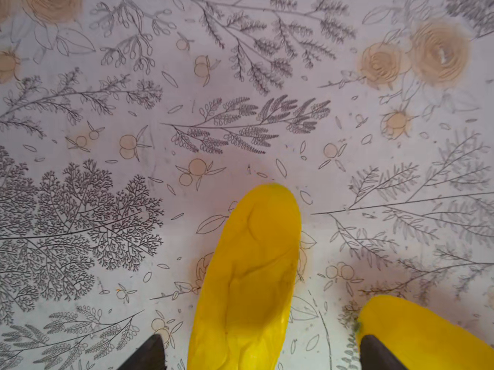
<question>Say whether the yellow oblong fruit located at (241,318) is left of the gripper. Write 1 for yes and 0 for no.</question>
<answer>1</answer>
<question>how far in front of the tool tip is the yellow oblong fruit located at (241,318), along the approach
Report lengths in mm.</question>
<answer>The yellow oblong fruit located at (241,318) is 24 millimeters ahead.</answer>
